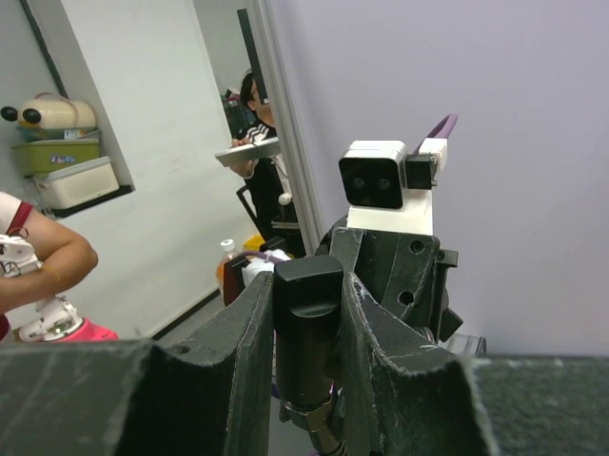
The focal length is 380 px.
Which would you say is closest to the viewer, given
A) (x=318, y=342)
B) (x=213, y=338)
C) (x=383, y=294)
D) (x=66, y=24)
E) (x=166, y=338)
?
(x=213, y=338)

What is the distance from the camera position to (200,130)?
8.585 feet

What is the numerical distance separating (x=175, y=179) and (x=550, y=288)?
2335 mm

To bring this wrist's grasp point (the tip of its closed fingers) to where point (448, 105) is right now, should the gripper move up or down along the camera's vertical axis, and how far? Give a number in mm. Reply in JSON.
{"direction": "up", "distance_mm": 203}

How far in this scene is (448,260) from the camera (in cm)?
22.8

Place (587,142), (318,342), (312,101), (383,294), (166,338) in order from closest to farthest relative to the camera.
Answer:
1. (318,342)
2. (383,294)
3. (587,142)
4. (312,101)
5. (166,338)

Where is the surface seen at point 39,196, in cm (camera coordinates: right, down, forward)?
(-149.6, -20.7, 203.0)

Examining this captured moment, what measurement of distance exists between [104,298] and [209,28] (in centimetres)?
204.5

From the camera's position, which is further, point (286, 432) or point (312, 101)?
point (312, 101)

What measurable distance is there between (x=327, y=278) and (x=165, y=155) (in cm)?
252.9

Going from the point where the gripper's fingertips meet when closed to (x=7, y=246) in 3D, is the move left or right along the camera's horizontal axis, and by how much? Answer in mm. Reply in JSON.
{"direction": "left", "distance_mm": 640}

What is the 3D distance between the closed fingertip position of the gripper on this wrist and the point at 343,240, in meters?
0.10

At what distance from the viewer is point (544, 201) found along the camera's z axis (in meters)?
0.52

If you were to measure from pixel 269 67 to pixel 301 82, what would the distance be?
2.38 inches

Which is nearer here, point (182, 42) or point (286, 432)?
point (286, 432)

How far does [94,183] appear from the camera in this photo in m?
2.11

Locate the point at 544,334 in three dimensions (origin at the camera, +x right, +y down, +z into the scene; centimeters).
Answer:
(37.9, 16.5, 60.2)

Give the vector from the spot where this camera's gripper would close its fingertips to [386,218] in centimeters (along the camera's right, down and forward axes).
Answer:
(5.2, -2.8, 10.6)

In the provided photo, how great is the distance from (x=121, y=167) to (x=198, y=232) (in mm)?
652

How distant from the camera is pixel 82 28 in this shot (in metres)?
2.00

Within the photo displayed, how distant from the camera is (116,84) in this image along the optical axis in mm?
2149

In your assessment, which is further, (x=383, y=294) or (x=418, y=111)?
(x=418, y=111)

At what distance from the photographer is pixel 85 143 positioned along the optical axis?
6.825 feet

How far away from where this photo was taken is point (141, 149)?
7.492ft

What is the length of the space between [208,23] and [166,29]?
464 millimetres

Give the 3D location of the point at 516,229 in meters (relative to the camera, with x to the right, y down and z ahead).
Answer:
(0.306, -0.007, 0.558)

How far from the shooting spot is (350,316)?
0.10m
